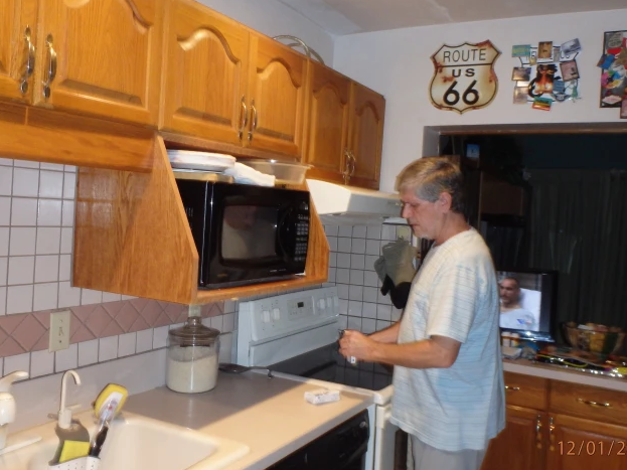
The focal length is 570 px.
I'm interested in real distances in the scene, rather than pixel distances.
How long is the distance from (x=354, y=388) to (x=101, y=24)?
134 centimetres

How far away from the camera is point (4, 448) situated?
138 centimetres

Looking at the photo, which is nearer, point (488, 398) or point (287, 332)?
point (488, 398)

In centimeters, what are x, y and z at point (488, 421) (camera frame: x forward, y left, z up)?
(172, -53, -56)

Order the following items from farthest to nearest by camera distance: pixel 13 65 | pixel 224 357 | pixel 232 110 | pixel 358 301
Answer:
pixel 358 301 > pixel 224 357 > pixel 232 110 > pixel 13 65

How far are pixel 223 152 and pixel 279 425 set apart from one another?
0.81m

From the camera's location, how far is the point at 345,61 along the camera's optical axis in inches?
110

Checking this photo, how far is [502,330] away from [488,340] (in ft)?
3.73

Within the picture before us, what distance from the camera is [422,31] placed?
8.54 ft

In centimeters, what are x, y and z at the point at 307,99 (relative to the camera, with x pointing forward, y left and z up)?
(205, 2, 49)

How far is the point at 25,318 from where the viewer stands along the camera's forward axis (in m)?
1.49

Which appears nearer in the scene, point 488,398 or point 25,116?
point 25,116

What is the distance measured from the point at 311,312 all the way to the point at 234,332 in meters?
0.41

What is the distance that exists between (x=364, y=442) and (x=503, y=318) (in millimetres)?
1283

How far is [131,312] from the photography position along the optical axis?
179cm

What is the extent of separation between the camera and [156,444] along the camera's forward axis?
156 centimetres

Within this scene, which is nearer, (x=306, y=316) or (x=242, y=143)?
(x=242, y=143)

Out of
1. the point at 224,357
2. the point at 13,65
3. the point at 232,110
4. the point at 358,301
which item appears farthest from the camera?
the point at 358,301

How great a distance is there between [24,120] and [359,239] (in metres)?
1.81

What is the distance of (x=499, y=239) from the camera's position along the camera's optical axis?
451 cm

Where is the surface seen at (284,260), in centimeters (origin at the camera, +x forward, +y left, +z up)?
(177, 9, -8)

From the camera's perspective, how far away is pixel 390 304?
8.76ft

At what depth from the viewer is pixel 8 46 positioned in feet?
3.53
